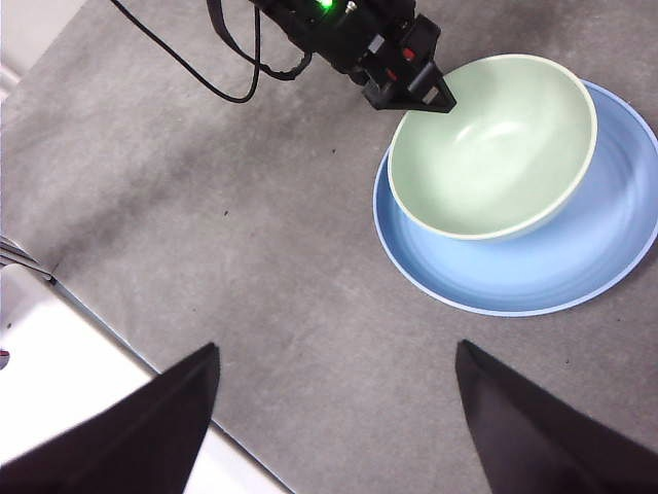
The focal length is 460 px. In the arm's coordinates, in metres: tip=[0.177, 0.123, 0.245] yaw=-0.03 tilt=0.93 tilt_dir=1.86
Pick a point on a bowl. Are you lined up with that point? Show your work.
Bowl: at (494, 144)
Going straight down, the gripper lands at: (466, 441)
Error right in the image ≈ 0.051 m
Error up in the image ≈ 0.212 m
Image right, in the arm's axes = (cos(yaw), sin(yaw)) = (cos(-0.03), sin(-0.03)) = (1.000, -0.030)
Image up, in the arm's axes = (-sin(yaw), cos(yaw)) = (0.030, 1.000)
Move = error right × image right + error up × image up = 0.051 × (1.000, -0.030) + 0.212 × (0.030, 1.000) = (0.057, 0.210) m
Goal = tip + move = (0.177, 0.123) + (0.057, 0.210) = (0.234, 0.333) m
Length of the move = √(0.057² + 0.210²) = 0.218 m
Lined up (within 0.02 m)? 0.218 ≥ 0.02, so no
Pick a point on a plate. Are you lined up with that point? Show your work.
Plate: at (576, 258)
Going straight down, the gripper lands at: (466, 441)
Error right in the image ≈ 0.091 m
Error up in the image ≈ 0.116 m
Image right, in the arm's axes = (cos(yaw), sin(yaw)) = (cos(-0.03), sin(-0.03)) = (1.000, -0.030)
Image up, in the arm's axes = (-sin(yaw), cos(yaw)) = (0.030, 1.000)
Move = error right × image right + error up × image up = 0.091 × (1.000, -0.030) + 0.116 × (0.030, 1.000) = (0.094, 0.113) m
Goal = tip + move = (0.177, 0.123) + (0.094, 0.113) = (0.271, 0.236) m
Length of the move = √(0.094² + 0.113²) = 0.147 m
Lined up (within 0.02 m)? 0.147 ≥ 0.02, so no
